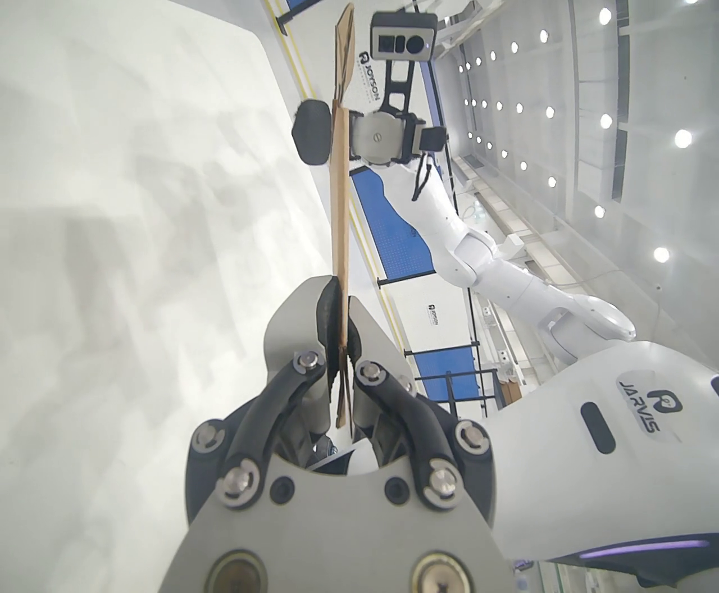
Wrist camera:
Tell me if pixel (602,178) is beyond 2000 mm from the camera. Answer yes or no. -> yes
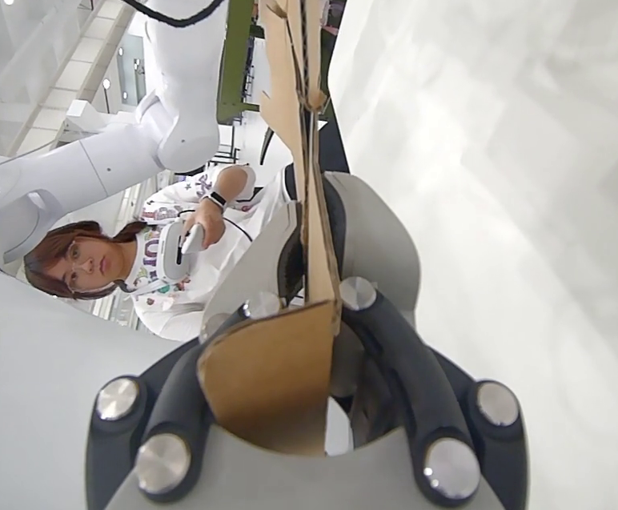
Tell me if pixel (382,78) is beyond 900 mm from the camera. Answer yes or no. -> no
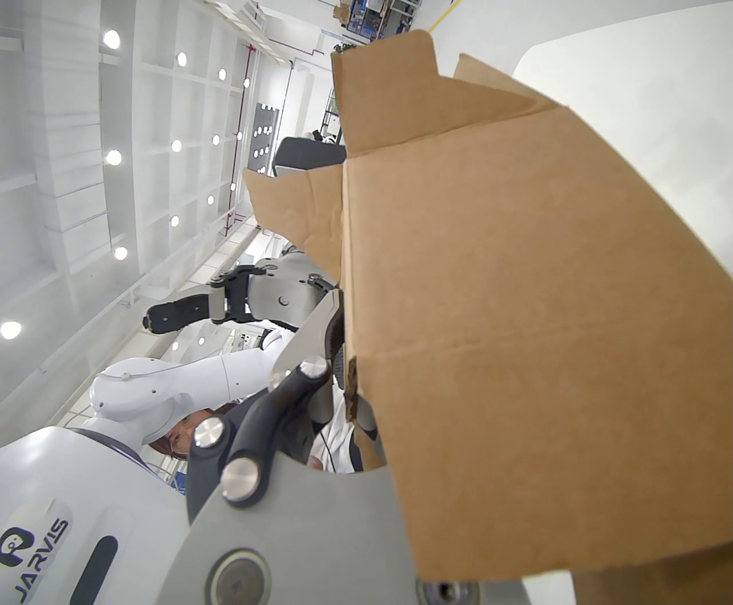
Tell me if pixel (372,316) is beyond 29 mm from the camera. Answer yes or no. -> yes
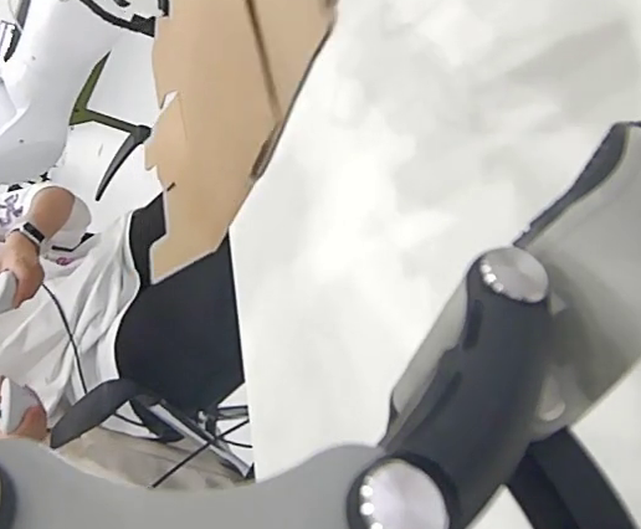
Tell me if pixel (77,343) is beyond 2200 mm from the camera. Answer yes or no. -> no
